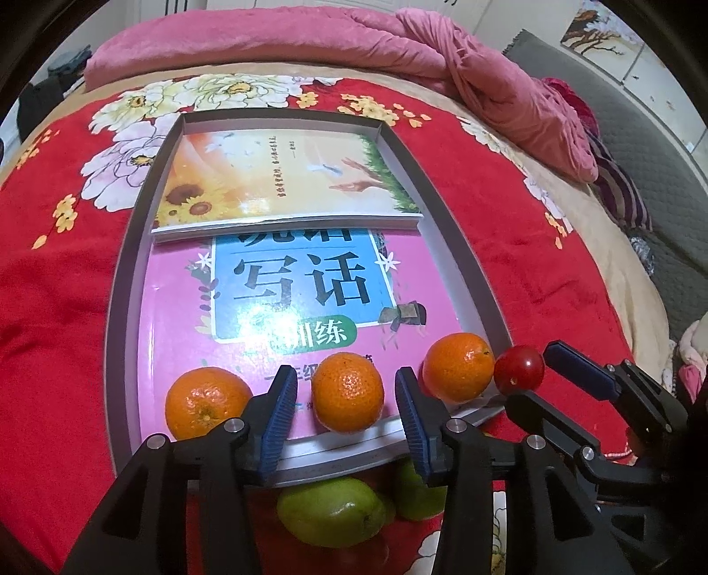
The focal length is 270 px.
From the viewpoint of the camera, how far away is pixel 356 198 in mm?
201

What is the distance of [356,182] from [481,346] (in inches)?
6.39

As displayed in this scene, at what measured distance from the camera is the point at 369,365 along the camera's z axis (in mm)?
120

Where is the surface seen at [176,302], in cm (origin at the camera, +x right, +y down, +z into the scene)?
(-10.1, 0.0, 13.8)

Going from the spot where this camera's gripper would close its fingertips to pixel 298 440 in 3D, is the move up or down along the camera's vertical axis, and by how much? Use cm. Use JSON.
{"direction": "down", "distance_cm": 3.4}

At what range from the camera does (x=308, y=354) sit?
0.146 m

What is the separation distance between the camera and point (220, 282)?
0.496ft

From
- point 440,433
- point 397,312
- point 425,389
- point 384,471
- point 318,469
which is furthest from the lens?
point 397,312

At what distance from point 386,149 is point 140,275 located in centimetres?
25.1

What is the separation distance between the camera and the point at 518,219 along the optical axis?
0.891 feet

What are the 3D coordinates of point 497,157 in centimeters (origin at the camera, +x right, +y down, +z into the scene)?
(23.2, -22.6, 33.6)

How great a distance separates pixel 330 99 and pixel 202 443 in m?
0.388

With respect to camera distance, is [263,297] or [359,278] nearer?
[263,297]

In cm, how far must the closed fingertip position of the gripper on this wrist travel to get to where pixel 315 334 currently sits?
3.3

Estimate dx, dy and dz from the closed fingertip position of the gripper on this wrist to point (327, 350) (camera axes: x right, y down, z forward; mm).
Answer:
(-11, -9, 20)

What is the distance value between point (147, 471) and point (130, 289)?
0.365ft

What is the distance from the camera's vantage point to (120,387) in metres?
0.092

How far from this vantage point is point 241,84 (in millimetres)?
271

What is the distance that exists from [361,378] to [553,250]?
1.019 feet

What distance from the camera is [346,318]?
163mm

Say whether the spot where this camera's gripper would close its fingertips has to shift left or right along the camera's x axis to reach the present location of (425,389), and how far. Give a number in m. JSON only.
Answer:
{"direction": "right", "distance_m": 0.046}

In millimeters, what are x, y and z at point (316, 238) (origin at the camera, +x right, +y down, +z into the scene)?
(-22, -45, 185)

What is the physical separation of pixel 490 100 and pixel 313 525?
73.9cm

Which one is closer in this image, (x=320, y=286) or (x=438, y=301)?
(x=320, y=286)

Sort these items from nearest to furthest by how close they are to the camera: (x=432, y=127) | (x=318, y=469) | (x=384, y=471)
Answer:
1. (x=318, y=469)
2. (x=384, y=471)
3. (x=432, y=127)

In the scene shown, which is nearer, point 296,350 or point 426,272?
point 296,350

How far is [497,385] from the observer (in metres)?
0.131
